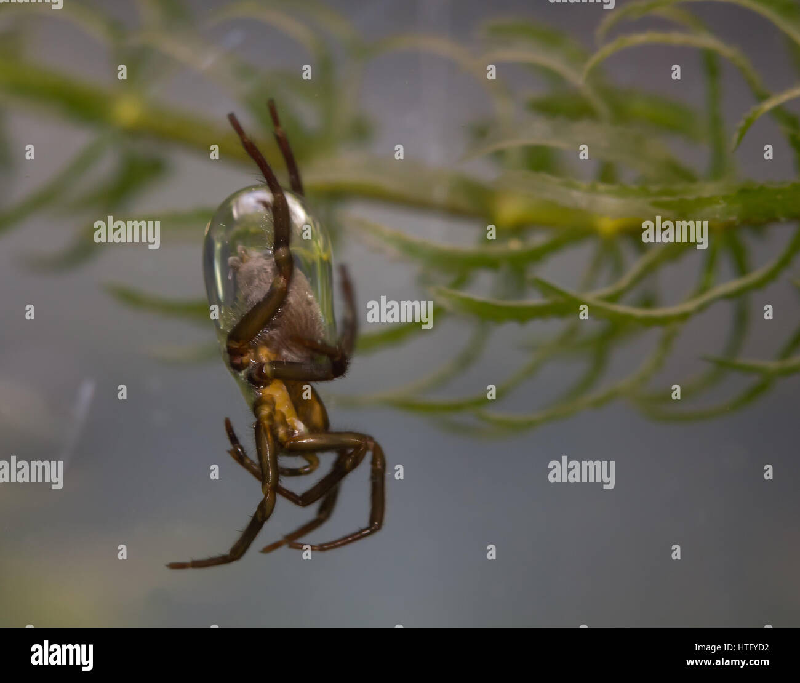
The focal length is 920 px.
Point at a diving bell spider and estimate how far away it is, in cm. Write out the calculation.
Pixel: (285, 375)
Endpoints: (269, 100), (301, 547)
Apparent size = √((301 - 269)² + (547 - 100)²) = 448 px
Physical size ≈ 2.6 cm
Distance = focal length × physical size / apparent size = 920 × 2.6 / 448 = 5.3 cm
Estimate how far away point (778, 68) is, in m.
0.071
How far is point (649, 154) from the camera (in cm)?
5.8
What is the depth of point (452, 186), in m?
0.064
